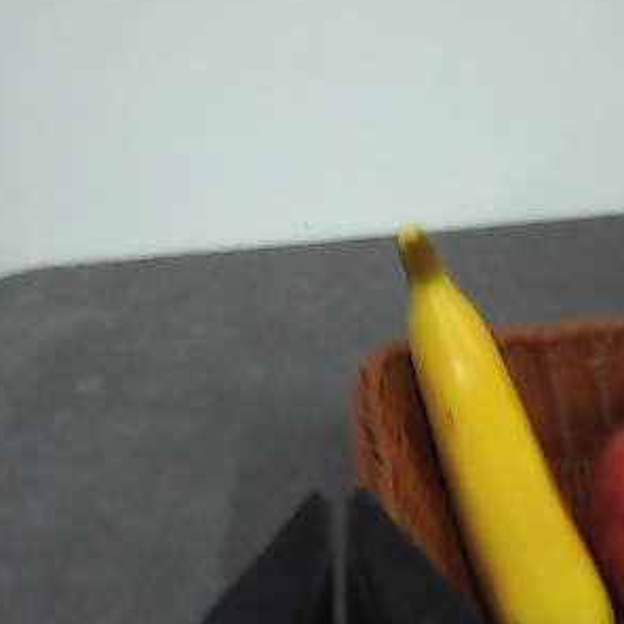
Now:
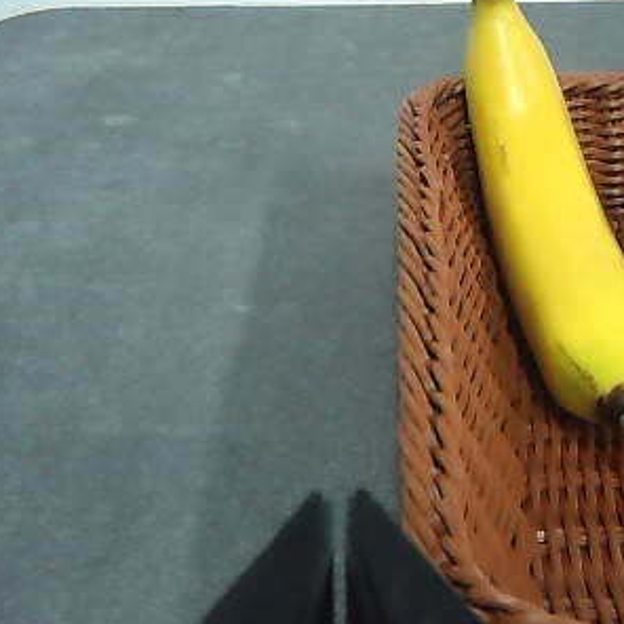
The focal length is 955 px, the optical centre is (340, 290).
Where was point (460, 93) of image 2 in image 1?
[407, 359]
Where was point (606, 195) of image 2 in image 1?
[553, 442]
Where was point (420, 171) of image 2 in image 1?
[373, 446]
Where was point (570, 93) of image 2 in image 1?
[508, 348]
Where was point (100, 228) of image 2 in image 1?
[76, 507]
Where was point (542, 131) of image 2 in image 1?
[484, 395]
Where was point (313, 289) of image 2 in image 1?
hidden
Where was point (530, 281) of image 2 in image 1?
[485, 551]
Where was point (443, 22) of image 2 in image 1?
[393, 254]
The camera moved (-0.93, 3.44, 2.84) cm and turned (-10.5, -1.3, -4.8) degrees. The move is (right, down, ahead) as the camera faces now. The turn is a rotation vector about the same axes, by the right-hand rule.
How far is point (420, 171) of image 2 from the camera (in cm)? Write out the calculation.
Match in image 1: (373, 446)
Lens distortion: small
Without the rotation = (373, 446) rotated by (10.5, 1.3, 4.8) degrees = (388, 273)
Shift in y = 273 - 171 = 102 px
Pixels from centre = 273 - 290 = -17 px
Depth = (focal length * move down - pixels from centre * move ahead) / shift = (955 * 3.44 - (-17) * 2.84) / 102 = (3285.2 - (-48.28)) / 102 = 3333.48 / 102 = 32.7 cm
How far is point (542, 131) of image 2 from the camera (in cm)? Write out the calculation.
Match in image 1: (484, 395)
Lens distortion: small
Without the rotation = (484, 395) rotated by (10.5, 1.3, 4.8) degrees = (504, 232)
Shift in y = 232 - 131 = 101 px
Pixels from centre = 232 - 290 = -58 px
Depth = (focal length * move down - pixels from centre * move ahead) / shift = (955 * 3.44 - (-58) * 2.84) / 101 = (3285.2 - (-164.72)) / 101 = 3449.92 / 101 = 34.2 cm
